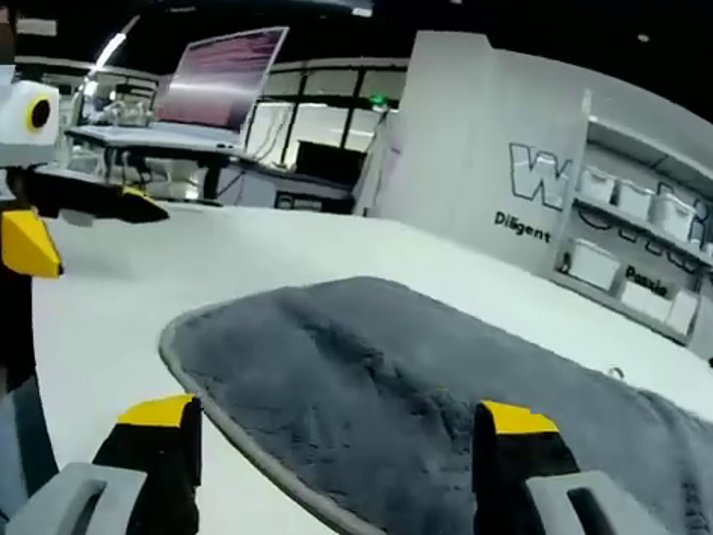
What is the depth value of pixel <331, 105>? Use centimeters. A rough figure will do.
Close to 408 centimeters.

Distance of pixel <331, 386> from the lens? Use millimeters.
Pixel <331, 386> sits about 183 millimeters away.

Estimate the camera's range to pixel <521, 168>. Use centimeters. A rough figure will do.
243 centimeters.

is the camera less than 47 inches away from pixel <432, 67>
No

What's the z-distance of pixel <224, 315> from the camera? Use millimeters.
It's about 222 millimeters away.

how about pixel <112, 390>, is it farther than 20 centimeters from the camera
No

